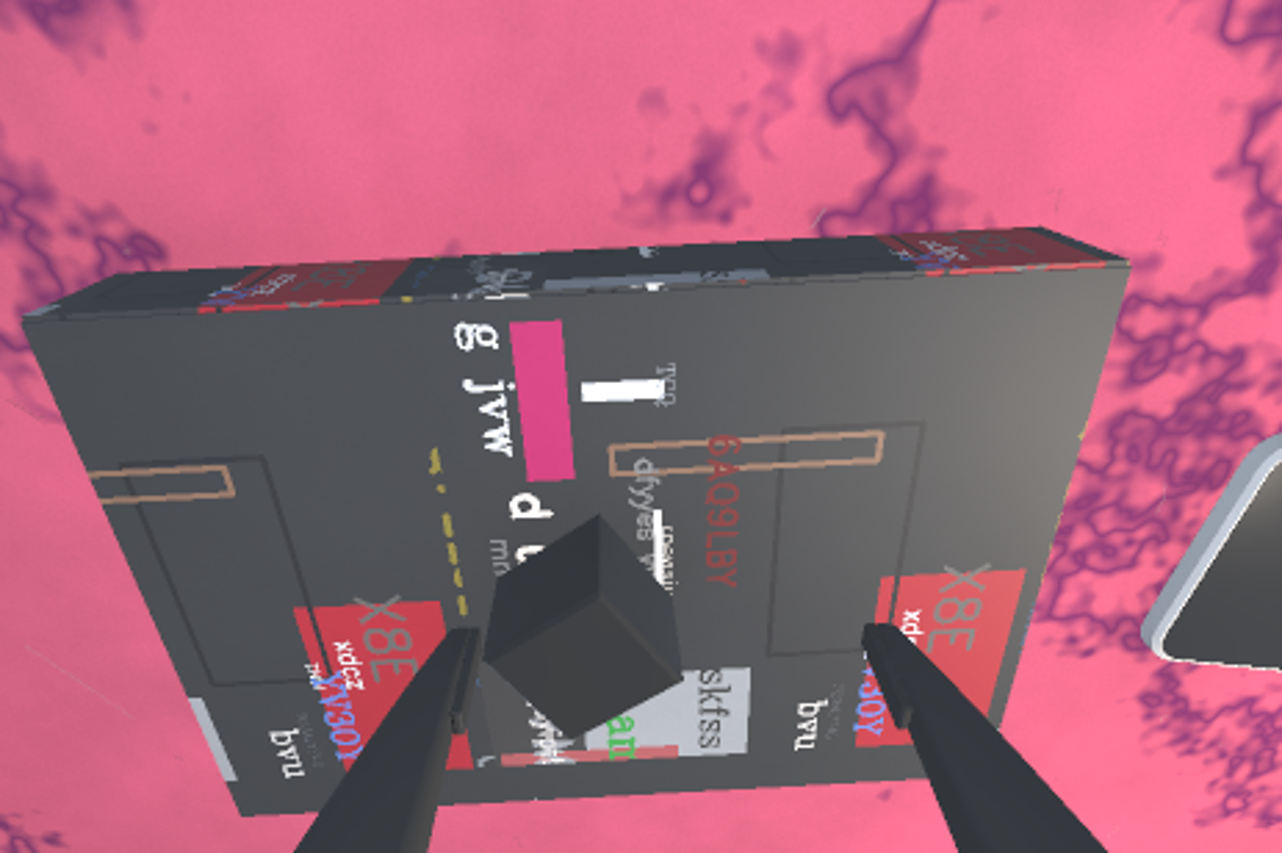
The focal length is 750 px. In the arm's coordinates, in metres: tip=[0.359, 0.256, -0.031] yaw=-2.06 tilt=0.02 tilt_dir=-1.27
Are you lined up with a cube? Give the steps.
Cube: at (582, 630)
Going straight down, the gripper lands at: (656, 514)
Offset right in the image ≈ -0.015 m
Offset up in the image ≈ -0.008 m
Image right, in the arm's axes = (cos(yaw), sin(yaw)) = (cos(-2.06), sin(-2.06)) = (-0.470, -0.883)
Image up, in the arm's axes = (-sin(yaw), cos(yaw)) = (0.883, -0.470)
Move = offset right × image right + offset up × image up = -0.015 × (-0.470, -0.883) + (-0.008) × (0.883, -0.470) = (0.000, 0.017) m
Target = tip + move = (0.359, 0.256) + (0.000, 0.017) = (0.359, 0.273) m
Length of the move = √(0.000² + 0.017²) = 0.017 m
Lined up (within 0.02 m)? 0.017 < 0.02, so yes
